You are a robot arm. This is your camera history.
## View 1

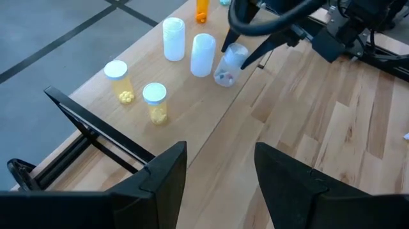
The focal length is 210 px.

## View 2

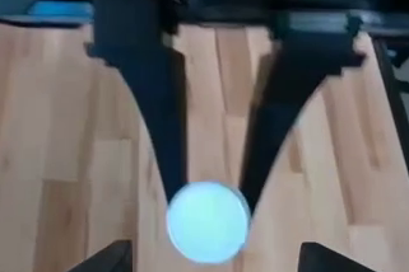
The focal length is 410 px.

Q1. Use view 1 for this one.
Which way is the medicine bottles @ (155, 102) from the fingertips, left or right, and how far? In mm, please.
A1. 67mm to the left

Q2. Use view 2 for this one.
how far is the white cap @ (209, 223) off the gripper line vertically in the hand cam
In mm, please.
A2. 3mm up

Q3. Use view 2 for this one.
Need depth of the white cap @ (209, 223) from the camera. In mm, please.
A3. around 126mm

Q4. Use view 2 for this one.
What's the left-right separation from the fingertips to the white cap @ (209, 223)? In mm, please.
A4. 3mm to the left

